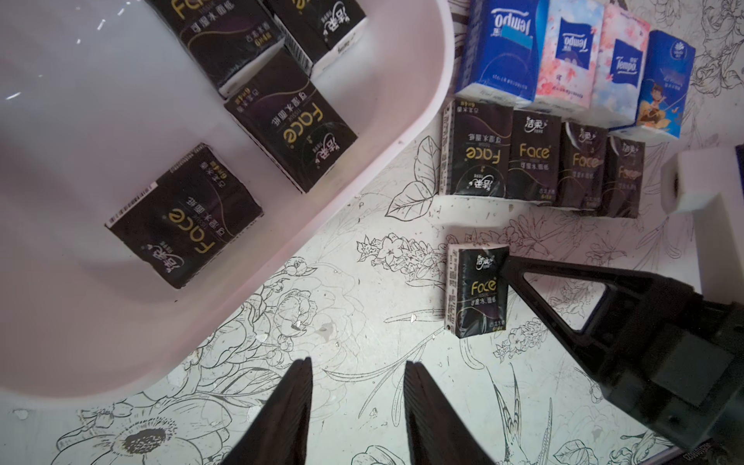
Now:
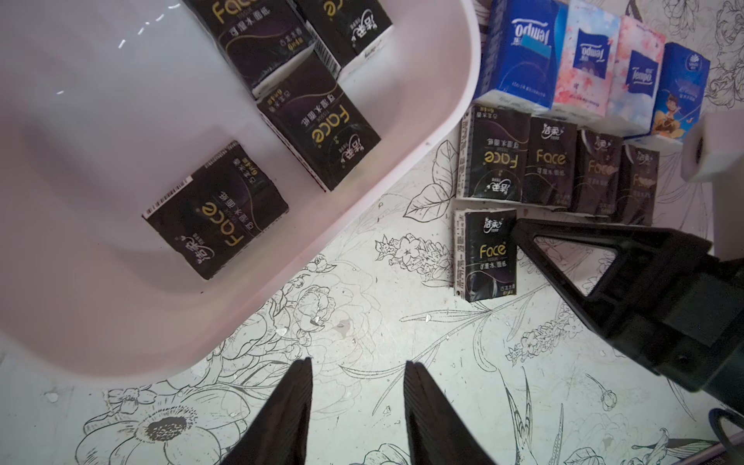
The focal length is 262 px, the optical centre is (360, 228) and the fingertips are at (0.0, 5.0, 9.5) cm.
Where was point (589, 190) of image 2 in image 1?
[574, 184]
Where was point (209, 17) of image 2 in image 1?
[168, 12]
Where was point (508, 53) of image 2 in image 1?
[488, 44]
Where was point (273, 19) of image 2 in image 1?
[238, 13]
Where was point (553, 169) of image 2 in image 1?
[537, 164]
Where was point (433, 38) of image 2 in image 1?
[408, 31]
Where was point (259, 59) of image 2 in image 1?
[225, 56]
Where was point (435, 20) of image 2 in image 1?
[408, 11]
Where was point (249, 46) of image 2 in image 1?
[213, 43]
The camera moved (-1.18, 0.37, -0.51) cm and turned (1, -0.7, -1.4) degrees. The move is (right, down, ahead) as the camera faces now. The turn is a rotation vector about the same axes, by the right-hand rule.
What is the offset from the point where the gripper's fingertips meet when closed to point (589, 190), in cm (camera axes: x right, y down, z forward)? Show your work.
In image 1: (574, 184)
Lens distortion: small
With the camera's turn undone = (574, 184) rotated by (-1, 0.7, 1.4) degrees = (580, 194)
Disparity in x = 580 - 589 = -9 px, too small to triangulate
Depth ≈ 20.8 cm
Right of the camera ≈ 18.4 cm
Down from the camera ≈ -2.8 cm
Offset = (right, down, depth) - fingertips = (18.4, -2.8, 20.8) - (0.0, 5.0, 9.5) = (18.4, -7.8, 11.3) cm
If I closed now, would that point be between the fingertips? no
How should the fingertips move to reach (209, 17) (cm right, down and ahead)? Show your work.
In image 1: (168, 12)
Lens distortion: small
With the camera's turn undone = (168, 12) rotated by (-1, 0.7, 1.4) degrees = (181, 17)
Disparity in x = 181 - 209 = -28 px
Pixels from centre = 181 - 360 = -179 px
Depth = (focal length × move right - pixels from centre × move ahead) / disparity = (262 × (-1.18) - (-179) × (-0.51)) / (-28) = (-309.16 - 91.29) / (-28) = -400.45 / (-28) = 14.3 cm
Right of the camera ≈ -8.2 cm
Down from the camera ≈ -10.8 cm
Offset = (right, down, depth) - fingertips = (-8.2, -10.8, 14.3) - (0.0, 5.0, 9.5) = (-8.2, -15.8, 4.8) cm
If I closed now, would that point be between the fingertips? no
